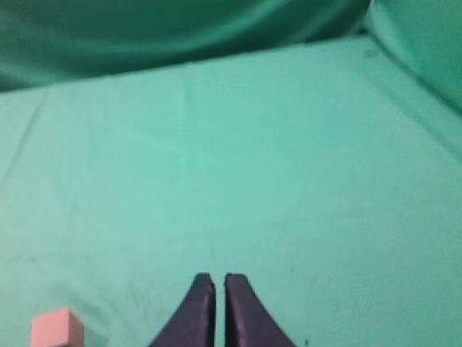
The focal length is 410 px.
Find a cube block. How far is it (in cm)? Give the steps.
Pixel: (57, 334)
Opposite edges: (32, 336), (83, 336)
Size in pixels = 83 - 32 = 51 px
True size ~ 3.8 cm
Depth = focal length * true size / size in pixels = 410 * 3.8 / 51 = 30.5 cm
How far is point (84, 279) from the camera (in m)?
0.385
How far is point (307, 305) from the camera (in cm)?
32.7
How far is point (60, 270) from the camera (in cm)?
39.8
